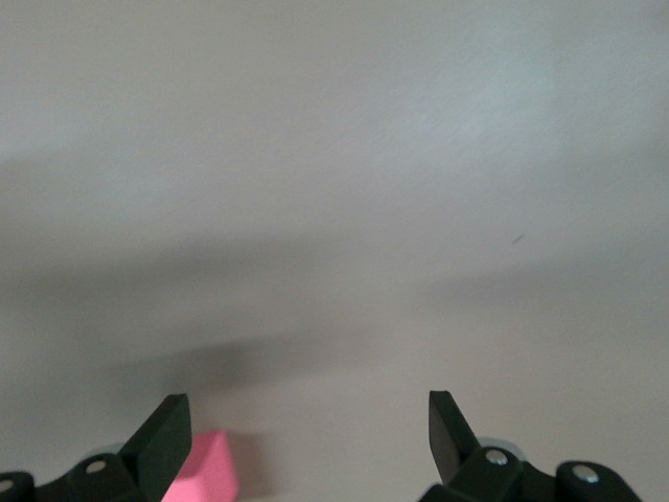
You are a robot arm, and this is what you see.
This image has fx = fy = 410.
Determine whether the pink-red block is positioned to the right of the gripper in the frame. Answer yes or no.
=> no
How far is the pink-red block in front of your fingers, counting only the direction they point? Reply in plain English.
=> 125 millimetres more.
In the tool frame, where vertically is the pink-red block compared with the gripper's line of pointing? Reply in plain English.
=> 125 millimetres down in the wrist view.
